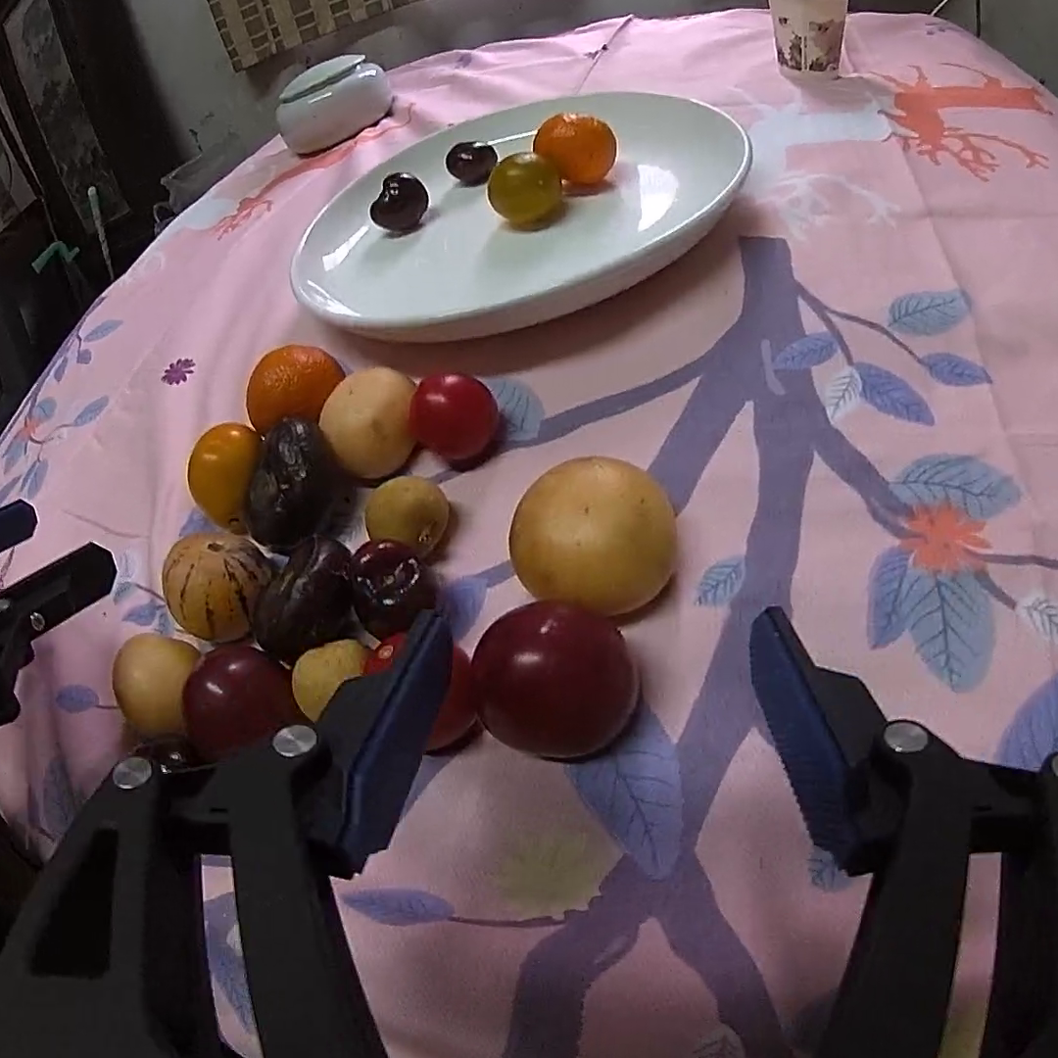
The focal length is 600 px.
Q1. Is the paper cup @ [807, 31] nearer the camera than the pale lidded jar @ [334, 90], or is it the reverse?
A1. That would be the paper cup.

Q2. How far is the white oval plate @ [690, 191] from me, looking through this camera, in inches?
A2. About 11.4 in.

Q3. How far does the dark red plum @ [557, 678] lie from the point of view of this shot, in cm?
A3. 12.5 cm.

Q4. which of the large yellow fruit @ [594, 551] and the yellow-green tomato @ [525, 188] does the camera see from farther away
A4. My answer is the yellow-green tomato.

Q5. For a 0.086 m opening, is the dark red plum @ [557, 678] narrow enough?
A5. yes

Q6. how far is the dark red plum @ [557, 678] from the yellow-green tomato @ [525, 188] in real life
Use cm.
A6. They're about 24.5 cm apart.

